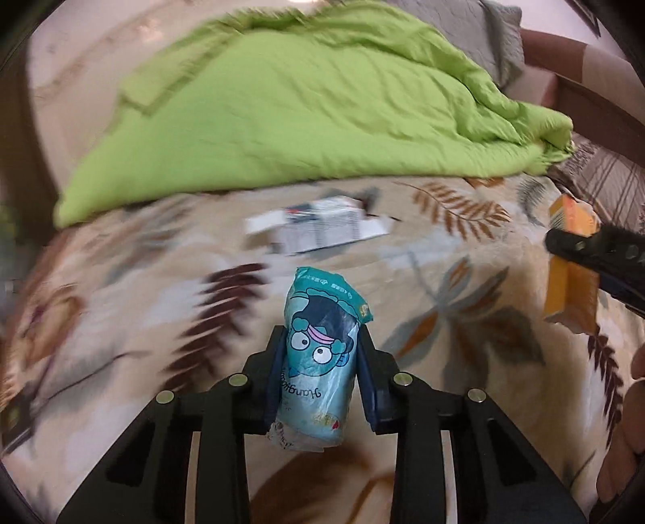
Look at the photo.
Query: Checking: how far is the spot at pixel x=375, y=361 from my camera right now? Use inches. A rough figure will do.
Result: The camera is 3 inches from the spot at pixel x=375, y=361.
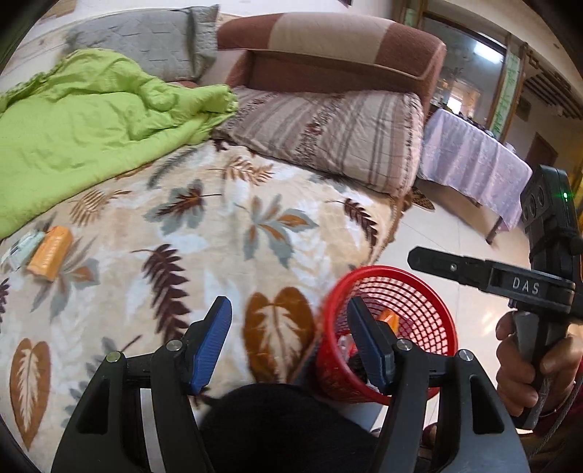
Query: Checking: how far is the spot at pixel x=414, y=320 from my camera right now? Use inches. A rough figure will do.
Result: The camera is 13 inches from the spot at pixel x=414, y=320.
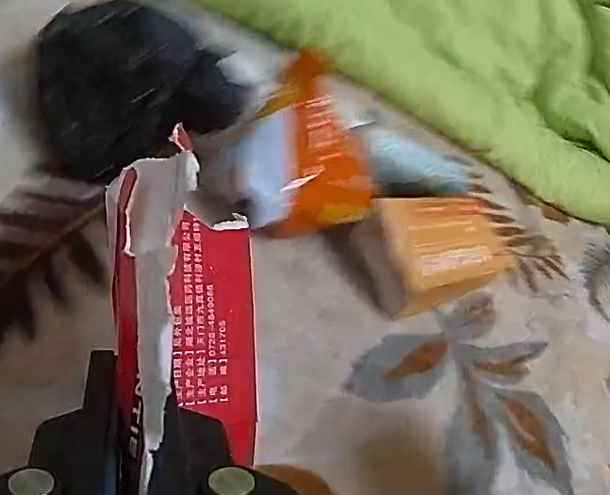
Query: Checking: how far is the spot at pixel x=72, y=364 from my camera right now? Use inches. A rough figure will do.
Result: The camera is 6 inches from the spot at pixel x=72, y=364.
